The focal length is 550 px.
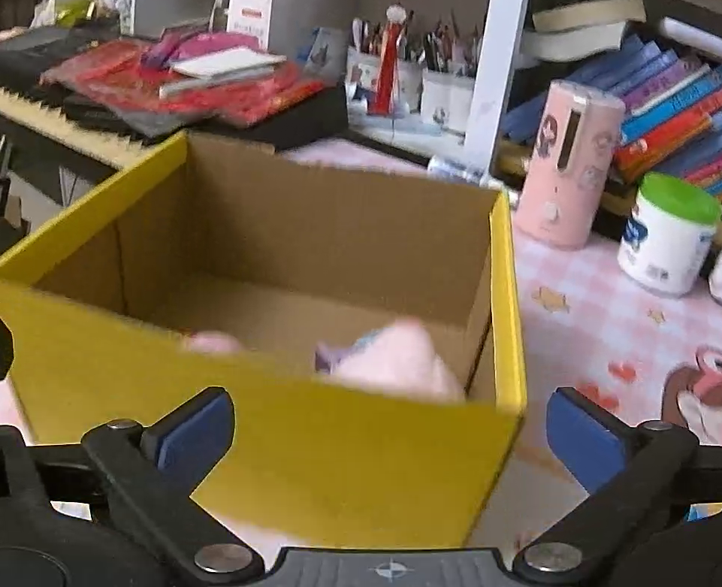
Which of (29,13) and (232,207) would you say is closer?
(232,207)

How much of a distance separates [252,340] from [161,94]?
17.13 inches

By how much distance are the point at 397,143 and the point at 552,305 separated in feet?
1.314

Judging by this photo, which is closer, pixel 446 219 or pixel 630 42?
pixel 446 219

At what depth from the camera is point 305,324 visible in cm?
41.5

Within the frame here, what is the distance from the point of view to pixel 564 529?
0.063 meters

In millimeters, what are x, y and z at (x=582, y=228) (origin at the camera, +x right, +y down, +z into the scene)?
(236, -67, 563)

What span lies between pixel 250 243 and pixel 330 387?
25.0cm

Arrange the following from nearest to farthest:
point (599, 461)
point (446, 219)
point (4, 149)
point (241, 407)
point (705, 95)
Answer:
point (599, 461) → point (241, 407) → point (446, 219) → point (705, 95) → point (4, 149)

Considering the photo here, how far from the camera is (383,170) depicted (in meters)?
0.376

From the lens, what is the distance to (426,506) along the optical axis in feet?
0.750

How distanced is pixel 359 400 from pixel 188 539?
0.139 metres

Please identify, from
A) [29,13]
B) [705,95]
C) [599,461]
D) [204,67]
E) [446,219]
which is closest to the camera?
[599,461]

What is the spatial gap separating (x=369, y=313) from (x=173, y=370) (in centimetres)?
23.5

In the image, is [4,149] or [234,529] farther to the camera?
[4,149]

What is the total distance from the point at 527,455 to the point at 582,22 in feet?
1.685

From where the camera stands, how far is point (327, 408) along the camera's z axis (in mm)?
205

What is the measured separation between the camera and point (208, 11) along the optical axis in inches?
44.88

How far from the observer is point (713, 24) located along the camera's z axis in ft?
1.741

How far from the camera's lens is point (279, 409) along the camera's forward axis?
8.28 inches

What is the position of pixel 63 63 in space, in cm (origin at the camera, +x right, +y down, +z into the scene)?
(-52.9, -39.4, 82.7)

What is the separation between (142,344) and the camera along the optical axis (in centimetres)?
20.8

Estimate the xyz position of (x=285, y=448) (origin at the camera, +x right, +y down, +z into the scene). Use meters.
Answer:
(-0.031, 0.063, 0.223)
